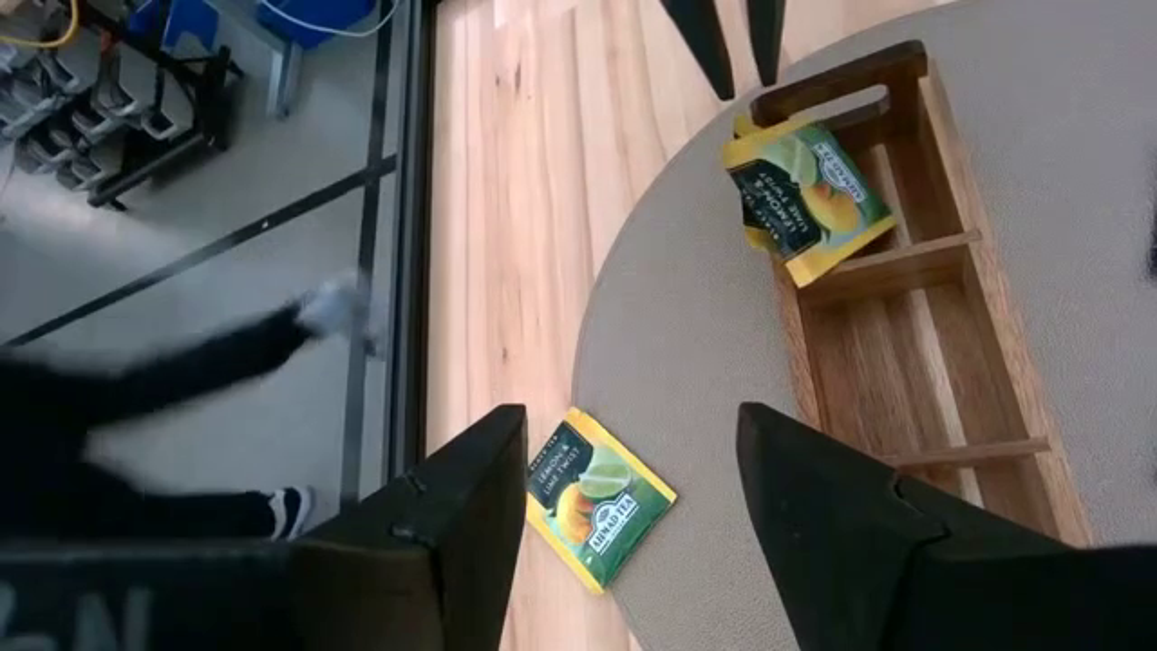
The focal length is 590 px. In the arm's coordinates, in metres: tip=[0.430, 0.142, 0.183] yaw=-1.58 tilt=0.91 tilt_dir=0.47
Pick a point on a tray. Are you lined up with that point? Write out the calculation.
Tray: pixel (913, 373)
Spot straight below the gripper: (828, 524)
Error right in the picture ≈ 0.046 m
Error up in the picture ≈ 0.057 m
Picture right, in the arm's axes = (cos(yaw), sin(yaw)) = (cos(-1.58), sin(-1.58)) = (-0.009, -1.000)
Picture up, in the arm's axes = (-sin(yaw), cos(yaw)) = (1.000, -0.009)
Move = error right × picture right + error up × picture up = 0.046 × (-0.009, -1.000) + 0.057 × (1.000, -0.009) = (0.057, -0.047) m
Goal = tip + move = (0.430, 0.142) + (0.057, -0.047) = (0.487, 0.095) m
Length of the move = √(0.057² + (-0.047)²) = 0.074 m
Lined up (within 0.02 m)? 0.074 ≥ 0.02, so no
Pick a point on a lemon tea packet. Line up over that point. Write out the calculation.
Lemon tea packet: pixel (601, 500)
Spot straight below the gripper: (828, 524)
Error right in the picture ≈ -0.107 m
Error up in the picture ≈ 0.018 m
Picture right, in the arm's axes = (cos(yaw), sin(yaw)) = (cos(-1.58), sin(-1.58)) = (-0.009, -1.000)
Picture up, in the arm's axes = (-sin(yaw), cos(yaw)) = (1.000, -0.009)
Move = error right × picture right + error up × picture up = -0.107 × (-0.009, -1.000) + 0.018 × (1.000, -0.009) = (0.019, 0.107) m
Goal = tip + move = (0.430, 0.142) + (0.019, 0.107) = (0.449, 0.249) m
Length of the move = √(0.019² + 0.107²) = 0.109 m
Lined up to begin with (within 0.02 m)? 0.109 ≥ 0.02, so no
